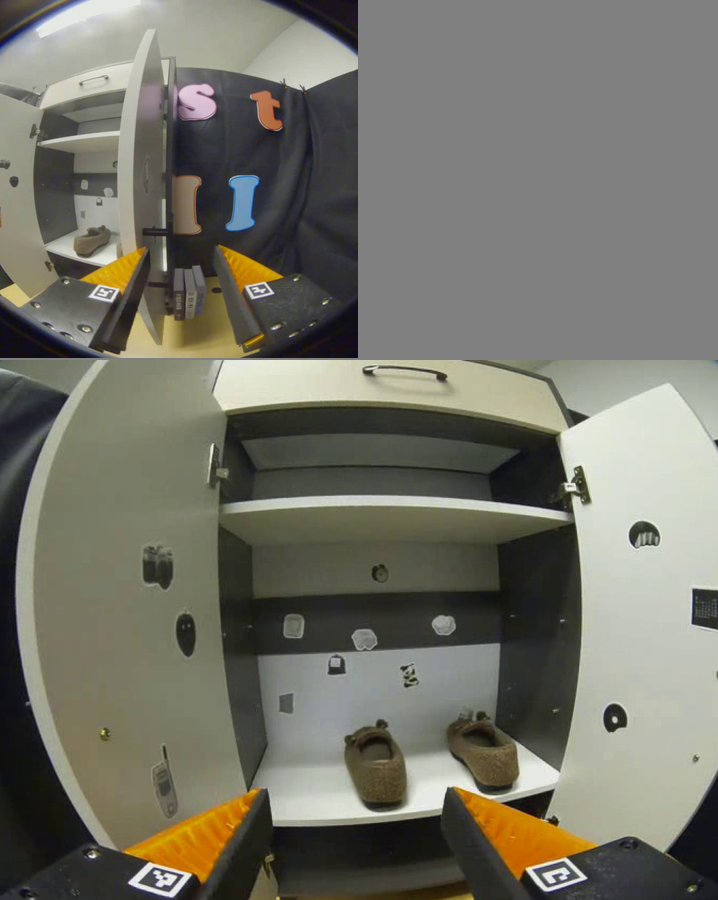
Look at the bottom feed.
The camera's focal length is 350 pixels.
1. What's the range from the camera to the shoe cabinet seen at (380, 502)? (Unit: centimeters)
38 centimeters
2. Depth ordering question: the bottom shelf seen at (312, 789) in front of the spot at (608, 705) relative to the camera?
no
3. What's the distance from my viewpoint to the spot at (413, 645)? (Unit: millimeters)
649 millimeters
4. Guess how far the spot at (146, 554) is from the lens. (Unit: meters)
0.20 meters
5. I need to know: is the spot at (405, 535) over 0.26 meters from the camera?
yes
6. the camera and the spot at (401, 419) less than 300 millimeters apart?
no
